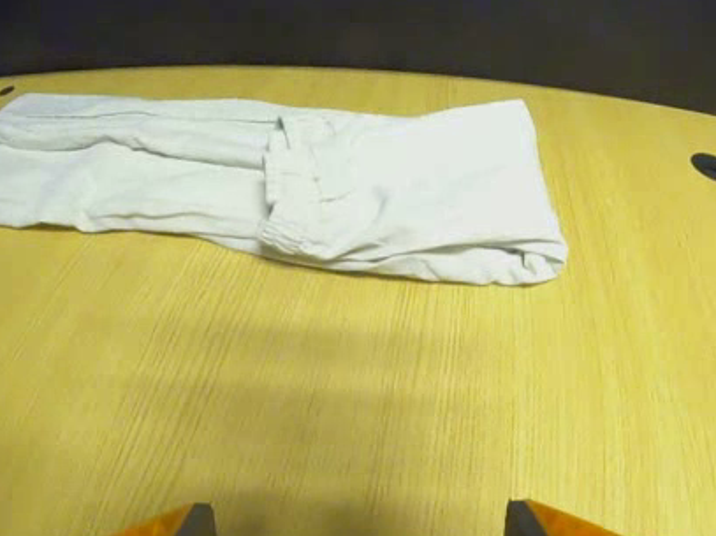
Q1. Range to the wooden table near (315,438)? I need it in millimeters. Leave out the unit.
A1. 304

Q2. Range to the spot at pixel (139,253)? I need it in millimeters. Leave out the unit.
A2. 413

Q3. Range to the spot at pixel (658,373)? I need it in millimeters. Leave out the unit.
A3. 328

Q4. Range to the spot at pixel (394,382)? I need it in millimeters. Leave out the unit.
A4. 333

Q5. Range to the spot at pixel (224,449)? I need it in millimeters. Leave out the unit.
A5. 297

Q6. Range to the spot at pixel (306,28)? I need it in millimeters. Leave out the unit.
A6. 554

